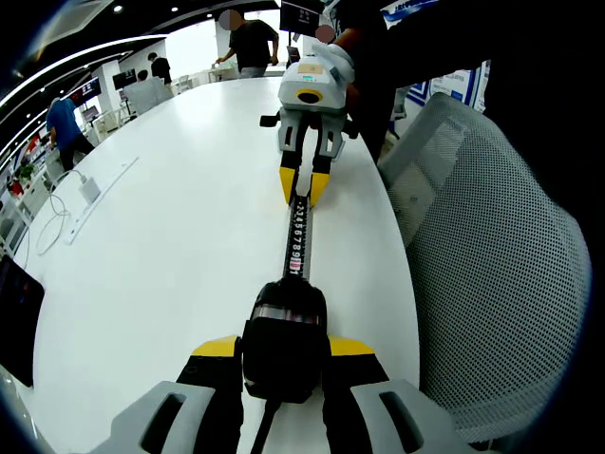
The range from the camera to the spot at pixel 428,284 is 21cm.
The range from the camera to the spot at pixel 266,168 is 33cm.
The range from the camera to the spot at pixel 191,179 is 31cm.
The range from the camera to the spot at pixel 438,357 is 14cm.
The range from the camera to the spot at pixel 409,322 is 17cm.
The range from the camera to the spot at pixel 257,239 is 23cm.
